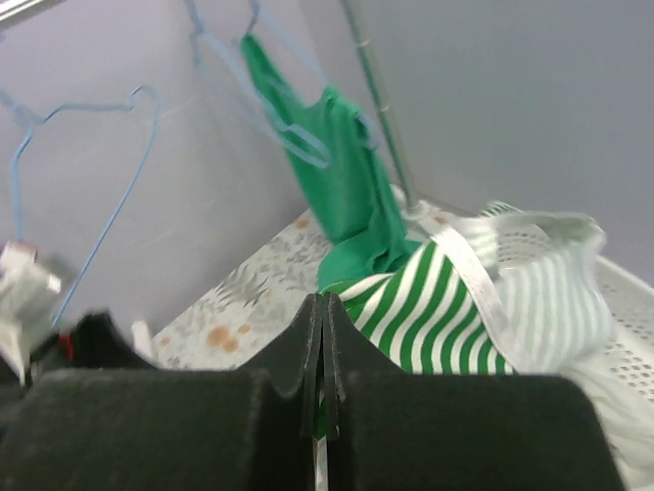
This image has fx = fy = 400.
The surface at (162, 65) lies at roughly 66.0 centimeters from the camera.
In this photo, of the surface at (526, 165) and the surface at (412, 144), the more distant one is the surface at (412, 144).
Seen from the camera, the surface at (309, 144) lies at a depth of 59.3 centimeters.
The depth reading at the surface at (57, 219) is 65.3 centimeters.
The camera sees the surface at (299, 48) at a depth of 79.6 centimeters.
